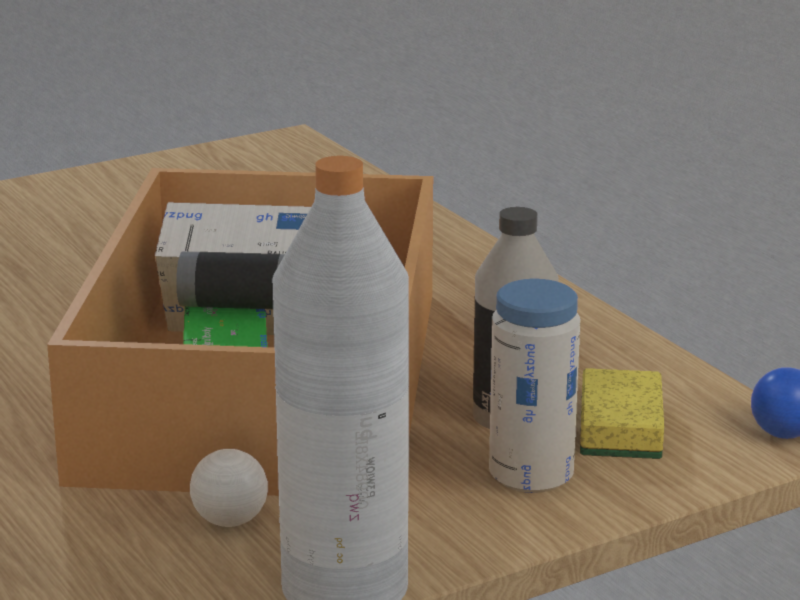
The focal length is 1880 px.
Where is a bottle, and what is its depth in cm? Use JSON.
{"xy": [342, 399], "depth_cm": 120.1}
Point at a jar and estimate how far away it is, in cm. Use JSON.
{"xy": [534, 385], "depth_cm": 138.1}
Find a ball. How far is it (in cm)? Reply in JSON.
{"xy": [778, 402], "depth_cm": 147.3}
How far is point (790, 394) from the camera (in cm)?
147.1
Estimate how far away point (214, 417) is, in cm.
139.7
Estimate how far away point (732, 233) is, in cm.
399.8
